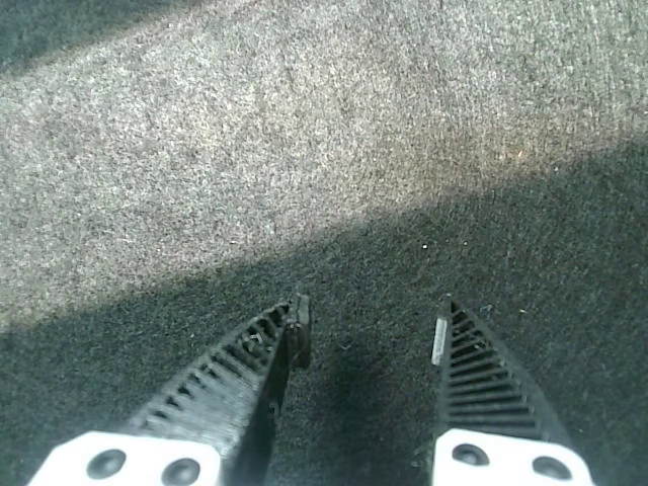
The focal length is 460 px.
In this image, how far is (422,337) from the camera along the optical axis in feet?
0.49

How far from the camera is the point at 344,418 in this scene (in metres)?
0.15

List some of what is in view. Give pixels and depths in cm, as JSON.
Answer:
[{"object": "table", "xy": [305, 122], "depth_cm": 15.9}]

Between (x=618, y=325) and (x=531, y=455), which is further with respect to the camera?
(x=618, y=325)

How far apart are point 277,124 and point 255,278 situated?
0.178 ft

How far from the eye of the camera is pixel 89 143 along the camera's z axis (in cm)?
16.9

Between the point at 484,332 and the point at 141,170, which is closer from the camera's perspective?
the point at 484,332

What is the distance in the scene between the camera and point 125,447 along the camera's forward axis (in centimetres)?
7.7

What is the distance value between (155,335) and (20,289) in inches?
2.22

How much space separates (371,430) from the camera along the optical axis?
14.8 cm

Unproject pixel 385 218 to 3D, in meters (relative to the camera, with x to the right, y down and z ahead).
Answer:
(0.022, -0.006, 0.152)

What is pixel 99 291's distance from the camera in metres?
0.16

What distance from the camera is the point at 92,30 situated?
173 mm

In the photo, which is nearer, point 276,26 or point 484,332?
point 484,332

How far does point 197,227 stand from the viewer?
0.16 meters

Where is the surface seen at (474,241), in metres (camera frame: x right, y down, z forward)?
(0.050, 0.001, 0.148)

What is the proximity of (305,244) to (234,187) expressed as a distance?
0.105 ft

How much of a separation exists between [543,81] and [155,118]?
0.13 metres
